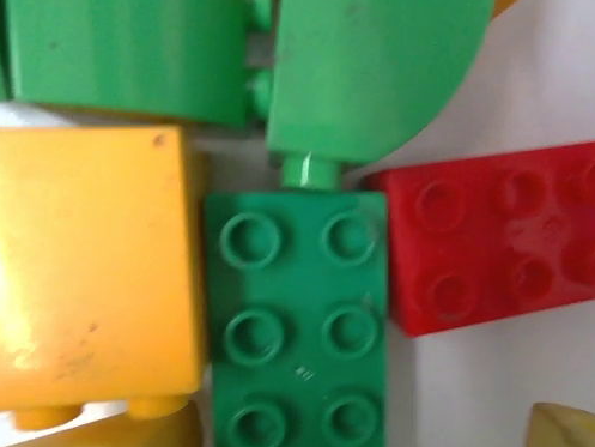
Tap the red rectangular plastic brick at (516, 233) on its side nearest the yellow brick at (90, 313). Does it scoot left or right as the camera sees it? right
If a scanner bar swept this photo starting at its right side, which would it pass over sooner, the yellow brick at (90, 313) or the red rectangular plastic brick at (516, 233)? the red rectangular plastic brick
